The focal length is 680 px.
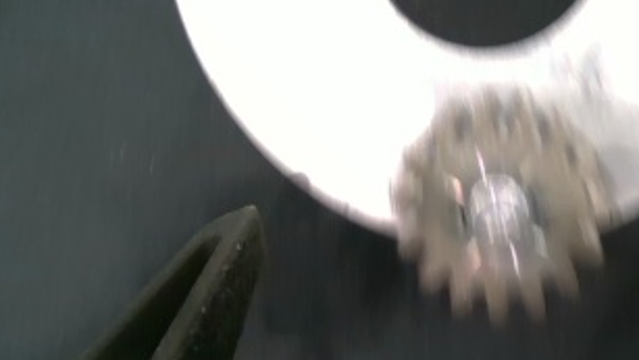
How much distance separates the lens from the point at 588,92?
0.14 metres

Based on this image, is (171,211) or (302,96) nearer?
(302,96)

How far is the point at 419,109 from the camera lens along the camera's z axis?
151 mm

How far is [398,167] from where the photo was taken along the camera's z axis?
156mm

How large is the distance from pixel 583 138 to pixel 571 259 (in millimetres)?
42

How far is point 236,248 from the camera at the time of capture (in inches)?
4.44

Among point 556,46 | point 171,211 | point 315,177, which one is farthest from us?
point 171,211

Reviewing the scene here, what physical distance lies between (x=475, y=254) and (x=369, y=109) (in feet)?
0.17

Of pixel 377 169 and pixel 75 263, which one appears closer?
pixel 377 169

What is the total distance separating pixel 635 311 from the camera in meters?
0.15

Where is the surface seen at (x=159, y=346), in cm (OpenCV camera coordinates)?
(-2.1, 2.2, 9.4)

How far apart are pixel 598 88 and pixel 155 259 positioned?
119mm

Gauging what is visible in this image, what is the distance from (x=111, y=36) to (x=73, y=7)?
0.01 metres

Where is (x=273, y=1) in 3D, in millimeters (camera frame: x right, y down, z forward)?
(-9, -38, 154)

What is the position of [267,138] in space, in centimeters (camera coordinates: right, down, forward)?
(-1.1, -0.9, 16.2)

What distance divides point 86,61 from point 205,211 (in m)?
0.04

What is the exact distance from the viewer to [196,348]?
0.10m

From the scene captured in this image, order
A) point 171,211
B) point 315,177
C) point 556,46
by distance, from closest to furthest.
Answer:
1. point 556,46
2. point 315,177
3. point 171,211

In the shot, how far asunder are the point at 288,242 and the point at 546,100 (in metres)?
0.07

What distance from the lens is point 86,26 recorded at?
0.18 meters

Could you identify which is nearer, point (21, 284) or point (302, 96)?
point (302, 96)

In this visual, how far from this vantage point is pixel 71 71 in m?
0.18

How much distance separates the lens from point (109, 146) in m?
0.18
